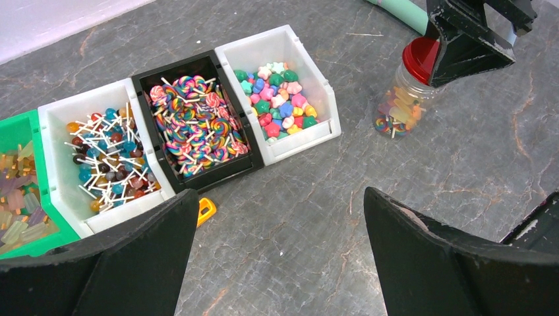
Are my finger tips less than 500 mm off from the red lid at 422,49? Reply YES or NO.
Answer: YES
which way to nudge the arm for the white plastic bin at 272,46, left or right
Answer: left
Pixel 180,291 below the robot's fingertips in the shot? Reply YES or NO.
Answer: YES
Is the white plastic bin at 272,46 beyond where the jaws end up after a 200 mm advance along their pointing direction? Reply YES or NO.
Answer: YES
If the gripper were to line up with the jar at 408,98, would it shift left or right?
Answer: right
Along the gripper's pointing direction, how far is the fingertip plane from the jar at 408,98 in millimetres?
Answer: 211 mm
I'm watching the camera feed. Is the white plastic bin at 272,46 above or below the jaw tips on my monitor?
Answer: above
